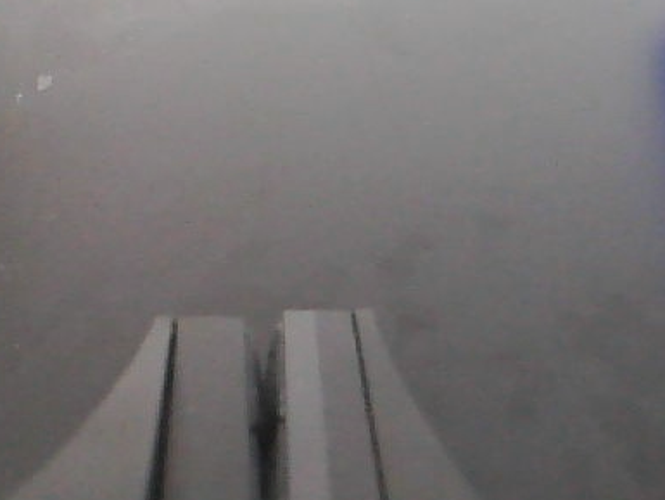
[INFO] point [567, 87] depth: 0.421 m.
[INFO] point [405, 28] distance from lens: 0.464 m.
[INFO] point [608, 374] distance to camera: 0.291 m.
[INFO] camera proximity point [311, 301] vs point [643, 109]: Point [311, 301].
[INFO] true distance point [643, 109] to point [375, 85]: 0.124 m.
[INFO] point [652, 135] camera depth: 0.394 m.
[INFO] point [375, 85] distance from viewpoint: 0.419 m.
[INFO] real distance point [608, 374] to point [311, 301]: 0.099 m.
